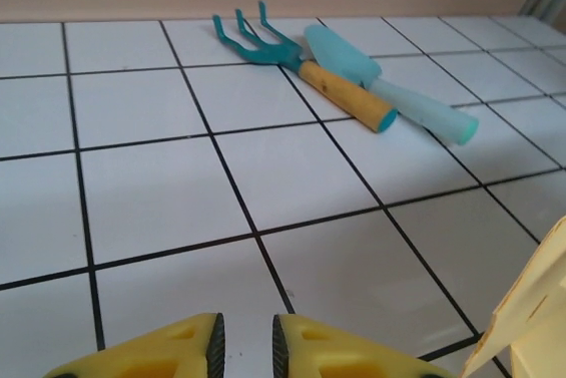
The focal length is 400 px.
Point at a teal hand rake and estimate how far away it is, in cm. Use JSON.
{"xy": [254, 37], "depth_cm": 42.4}
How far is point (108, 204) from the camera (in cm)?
25.2
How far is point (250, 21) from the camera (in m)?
0.463
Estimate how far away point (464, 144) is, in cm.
33.0
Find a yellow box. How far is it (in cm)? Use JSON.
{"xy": [537, 336], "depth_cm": 19.3}
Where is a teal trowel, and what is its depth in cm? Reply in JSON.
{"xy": [386, 94], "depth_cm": 36.7}
